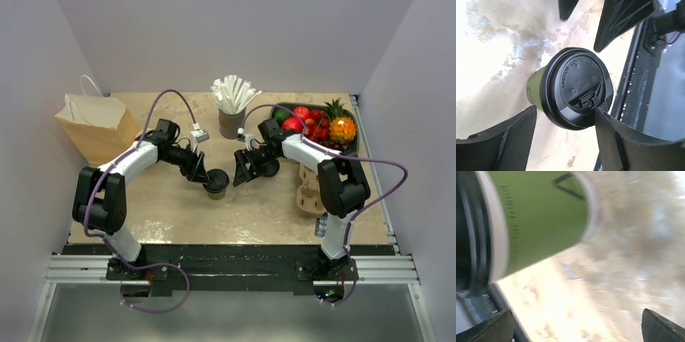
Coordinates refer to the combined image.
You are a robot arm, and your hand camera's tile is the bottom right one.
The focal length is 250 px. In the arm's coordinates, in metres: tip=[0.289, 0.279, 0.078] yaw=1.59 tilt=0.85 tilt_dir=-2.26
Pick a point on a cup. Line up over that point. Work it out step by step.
Cup: pixel (530, 208)
Spot straight below the gripper: (632, 285)
Gap right in the image ≈ -0.025 m
Gap up in the image ≈ 0.061 m
Image right, in the arm's axes = (cos(yaw), sin(yaw)) = (cos(1.59), sin(1.59)) = (-0.019, 1.000)
Image up, in the arm's axes = (-sin(yaw), cos(yaw)) = (-1.000, -0.019)
Move = gap right × image right + gap up × image up = -0.025 × (-0.019, 1.000) + 0.061 × (-1.000, -0.019) = (-0.061, -0.026) m
Goal = tip + move = (0.289, 0.279) + (-0.061, -0.026) = (0.228, 0.253) m
Distance to move = √((-0.061)² + (-0.026)²) = 0.066 m
Lined up already (within 0.02 m)? 0.066 ≥ 0.02, so no
